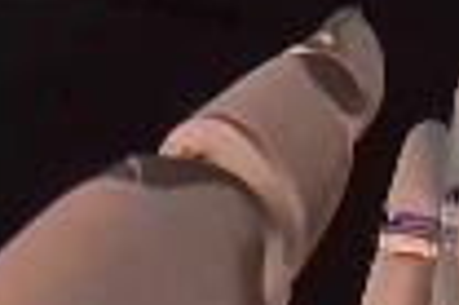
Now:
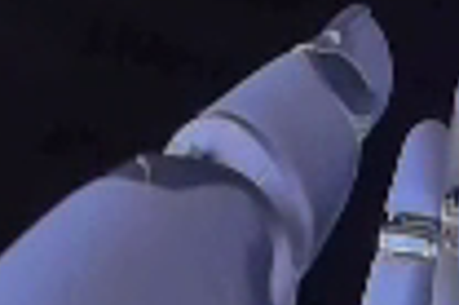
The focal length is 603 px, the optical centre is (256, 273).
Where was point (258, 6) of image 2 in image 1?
out of view
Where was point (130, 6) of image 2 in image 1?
out of view
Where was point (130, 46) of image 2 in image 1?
out of view
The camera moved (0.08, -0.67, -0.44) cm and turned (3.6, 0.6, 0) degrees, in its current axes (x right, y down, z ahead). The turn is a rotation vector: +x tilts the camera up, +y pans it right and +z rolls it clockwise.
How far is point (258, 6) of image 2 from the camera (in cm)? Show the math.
Same point in image 1: out of view, so can't triangulate
Estimated depth ≈ 83.8 cm
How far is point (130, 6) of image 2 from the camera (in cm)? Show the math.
Same point in image 1: out of view, so can't triangulate
Estimated depth ≈ 86.2 cm
